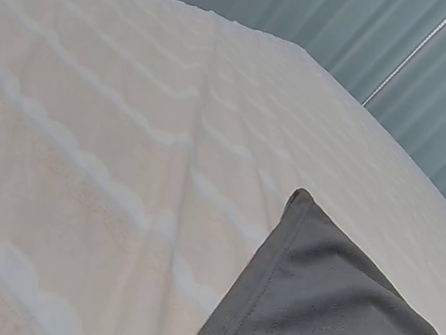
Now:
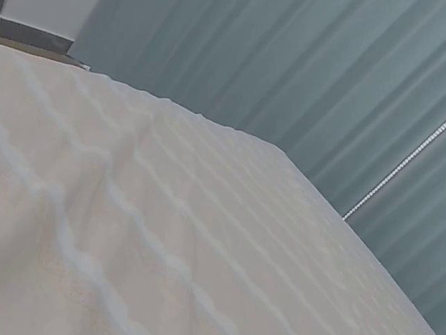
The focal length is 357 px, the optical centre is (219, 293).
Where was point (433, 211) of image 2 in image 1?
[443, 97]
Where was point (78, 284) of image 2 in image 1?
[226, 112]
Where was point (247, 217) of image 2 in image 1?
[291, 93]
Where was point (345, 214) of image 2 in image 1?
[365, 104]
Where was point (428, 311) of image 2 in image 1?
[442, 188]
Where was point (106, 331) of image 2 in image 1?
[246, 133]
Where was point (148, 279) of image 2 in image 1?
[254, 116]
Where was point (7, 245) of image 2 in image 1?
[190, 91]
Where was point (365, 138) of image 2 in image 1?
[376, 32]
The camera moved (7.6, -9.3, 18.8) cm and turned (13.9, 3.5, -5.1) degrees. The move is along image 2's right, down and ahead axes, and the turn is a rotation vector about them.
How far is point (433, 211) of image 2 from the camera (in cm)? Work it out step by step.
Match in image 1: (443, 97)
Lens distortion: too large to triangulate
Depth: about 117.8 cm
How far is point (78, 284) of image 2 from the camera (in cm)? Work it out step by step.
Match in image 1: (226, 112)
Lens distortion: too large to triangulate
Depth: about 18.9 cm
